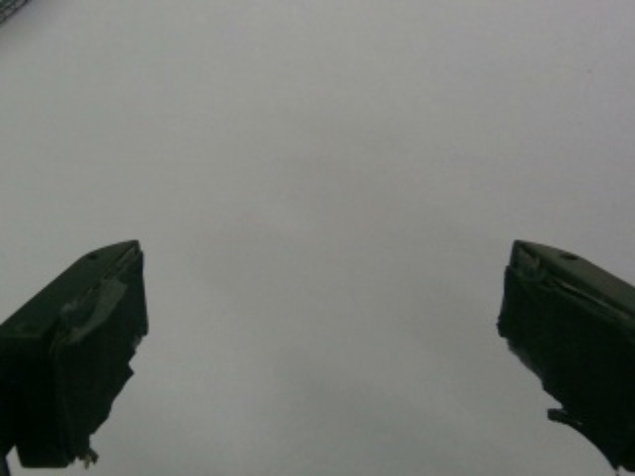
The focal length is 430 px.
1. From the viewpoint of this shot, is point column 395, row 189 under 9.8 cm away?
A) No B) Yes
A)
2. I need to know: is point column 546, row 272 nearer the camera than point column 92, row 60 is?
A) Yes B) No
A)
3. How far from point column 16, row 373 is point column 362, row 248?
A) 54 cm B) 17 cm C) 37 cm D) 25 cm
B)
